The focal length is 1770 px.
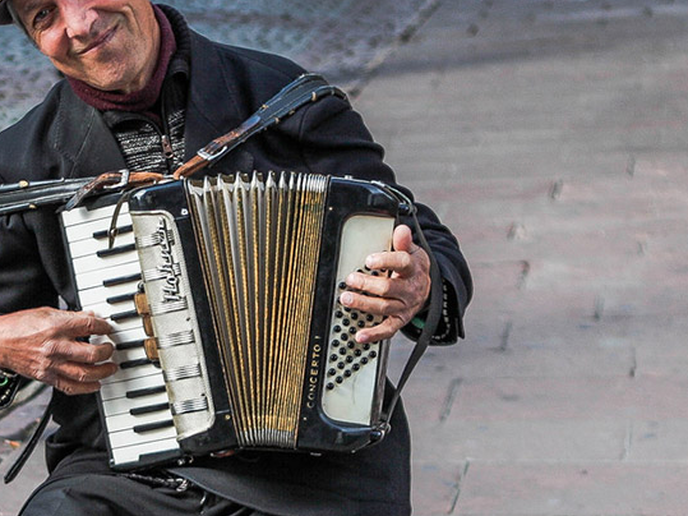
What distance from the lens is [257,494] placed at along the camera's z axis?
269cm

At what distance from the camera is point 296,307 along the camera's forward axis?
258 cm

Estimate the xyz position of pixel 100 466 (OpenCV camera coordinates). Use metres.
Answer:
(-0.39, 0.33, 2.79)

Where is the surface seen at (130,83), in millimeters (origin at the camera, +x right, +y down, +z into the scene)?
(-336, -275, 2775)

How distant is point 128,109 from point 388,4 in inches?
372

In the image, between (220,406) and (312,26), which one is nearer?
(220,406)

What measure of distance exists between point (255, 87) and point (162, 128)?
16 cm

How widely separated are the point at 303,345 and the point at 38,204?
18.5 inches

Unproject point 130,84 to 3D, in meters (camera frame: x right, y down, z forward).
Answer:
(-0.34, -0.27, 2.78)

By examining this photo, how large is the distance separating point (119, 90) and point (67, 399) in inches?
20.0

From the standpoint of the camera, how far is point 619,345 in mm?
5316

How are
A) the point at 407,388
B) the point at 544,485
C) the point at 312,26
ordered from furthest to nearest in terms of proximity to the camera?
the point at 312,26, the point at 407,388, the point at 544,485

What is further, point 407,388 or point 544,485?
point 407,388

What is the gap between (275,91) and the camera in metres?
2.86

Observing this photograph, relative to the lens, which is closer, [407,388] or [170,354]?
[170,354]

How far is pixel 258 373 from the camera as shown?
8.53 ft

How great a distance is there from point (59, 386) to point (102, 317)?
13 centimetres

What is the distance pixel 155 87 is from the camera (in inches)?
110

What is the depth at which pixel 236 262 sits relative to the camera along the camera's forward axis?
2591 millimetres

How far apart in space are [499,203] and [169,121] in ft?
13.9

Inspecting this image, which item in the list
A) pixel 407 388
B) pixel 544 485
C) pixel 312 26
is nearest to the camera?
pixel 544 485

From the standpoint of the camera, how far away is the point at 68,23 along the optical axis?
8.86 ft

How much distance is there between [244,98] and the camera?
284 cm
